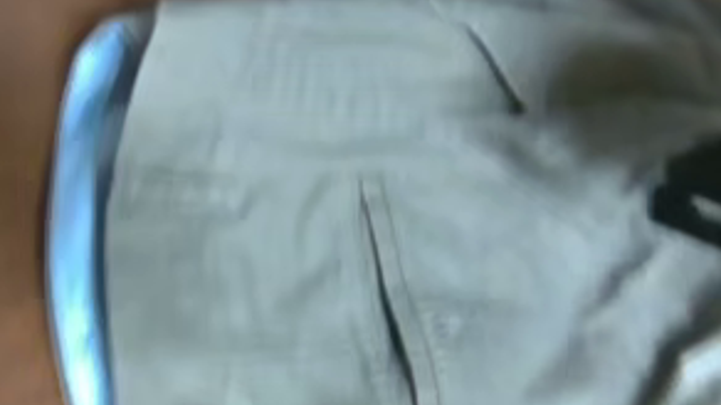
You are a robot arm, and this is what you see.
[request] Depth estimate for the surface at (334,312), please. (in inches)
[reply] Approx. 12.9 in.
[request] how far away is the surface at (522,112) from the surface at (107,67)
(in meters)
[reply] Approx. 0.196 m.
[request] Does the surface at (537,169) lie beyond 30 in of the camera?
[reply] Nope.
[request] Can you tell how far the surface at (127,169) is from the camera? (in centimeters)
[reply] Approx. 28.6 cm.
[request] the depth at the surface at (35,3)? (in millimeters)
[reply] Approx. 308 mm.
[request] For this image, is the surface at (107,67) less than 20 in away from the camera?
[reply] Yep.
